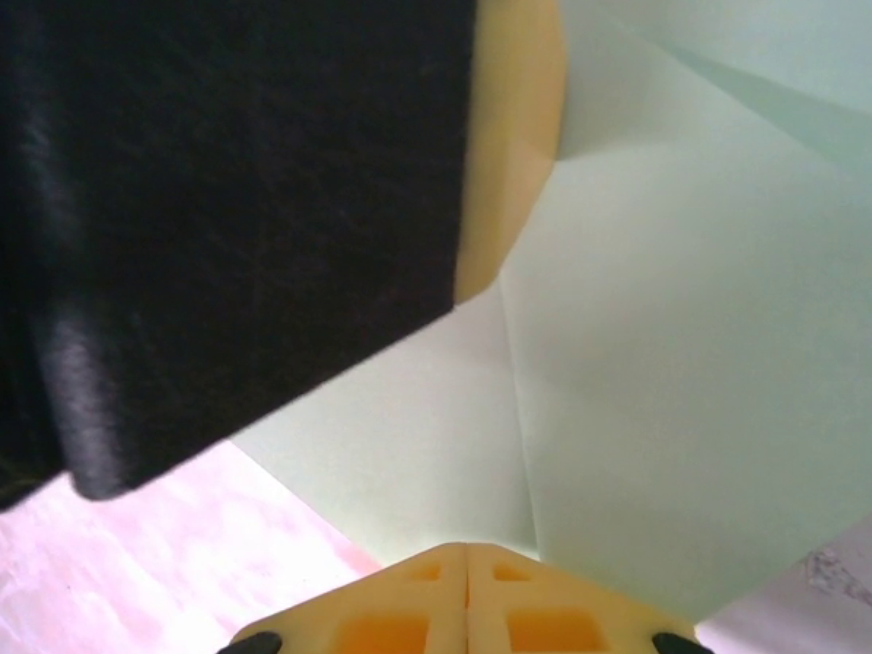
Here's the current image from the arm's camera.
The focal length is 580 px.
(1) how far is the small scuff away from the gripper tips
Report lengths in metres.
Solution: 0.052 meters
